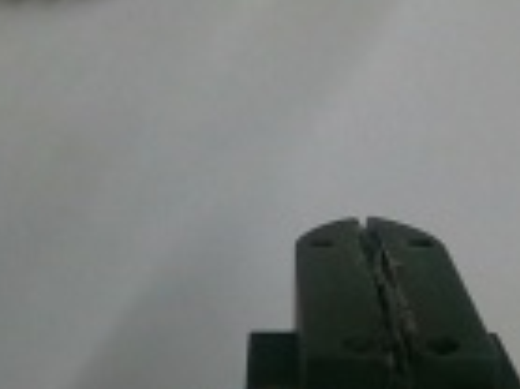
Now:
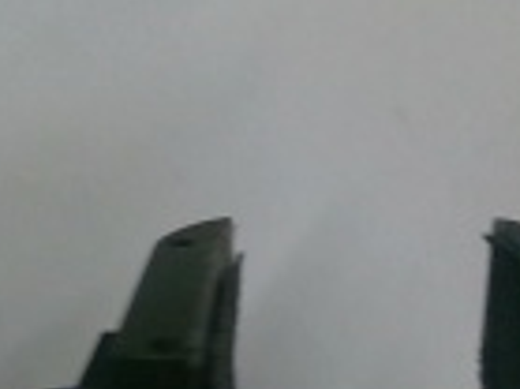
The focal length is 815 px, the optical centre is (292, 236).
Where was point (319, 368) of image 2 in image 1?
out of view
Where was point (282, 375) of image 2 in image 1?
out of view
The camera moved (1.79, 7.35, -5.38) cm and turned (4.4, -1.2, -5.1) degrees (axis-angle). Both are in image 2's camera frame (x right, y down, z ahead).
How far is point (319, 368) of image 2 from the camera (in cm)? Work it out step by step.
Same point in image 1: out of view, so can't triangulate
Estimated depth ≈ 17.1 cm
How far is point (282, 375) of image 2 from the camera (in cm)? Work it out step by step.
Same point in image 1: out of view, so can't triangulate
Estimated depth ≈ 16.9 cm
